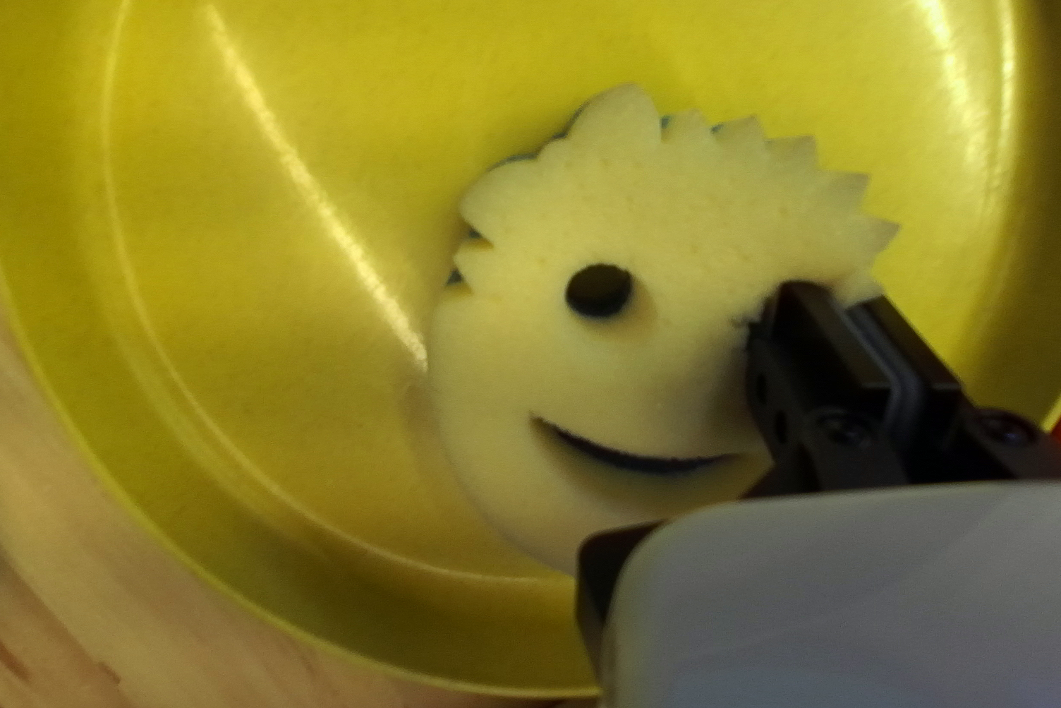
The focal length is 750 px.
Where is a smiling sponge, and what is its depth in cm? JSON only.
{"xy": [645, 227], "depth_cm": 14.5}
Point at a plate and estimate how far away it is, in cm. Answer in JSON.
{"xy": [250, 103], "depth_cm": 17.6}
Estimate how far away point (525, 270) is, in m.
0.150
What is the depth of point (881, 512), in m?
0.077
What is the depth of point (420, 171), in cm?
18.0
